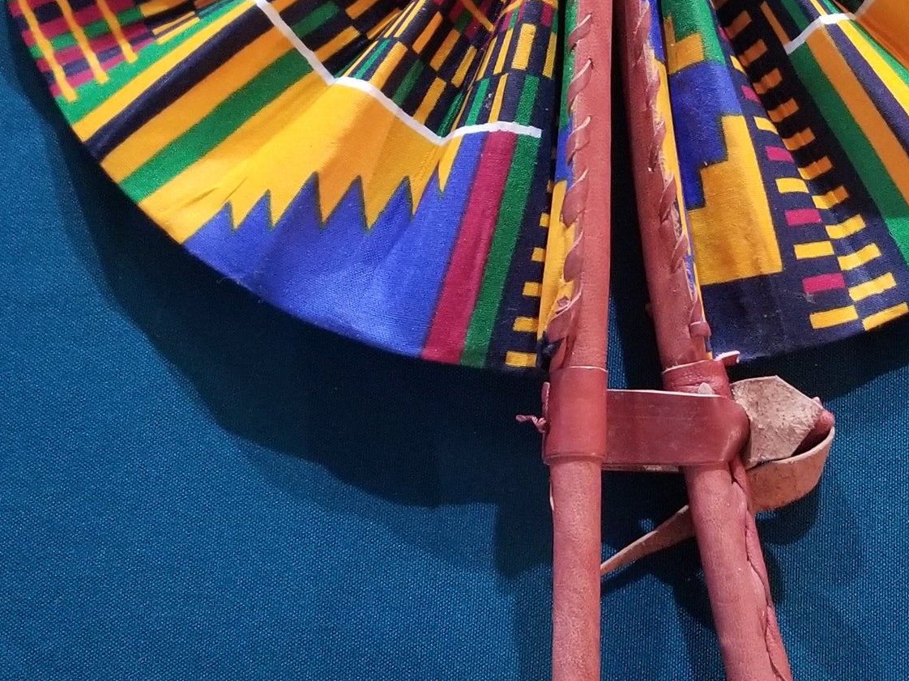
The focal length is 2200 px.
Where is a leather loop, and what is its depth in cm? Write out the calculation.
Pixel: (638, 425)
Opposite edges: (544, 415), (749, 432)
Apparent span = sqrt((749 - 544)^2 + (432 - 415)^2) = 206 px
Actual span ≈ 4.8 cm
Distance = focal length * actual span / apparent span = 2200 * 4.8 / 206 = 51.3 cm
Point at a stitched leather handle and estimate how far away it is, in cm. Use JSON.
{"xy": [582, 331], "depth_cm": 50.5}
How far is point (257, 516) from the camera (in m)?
0.550
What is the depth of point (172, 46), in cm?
57.1
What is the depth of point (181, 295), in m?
0.572
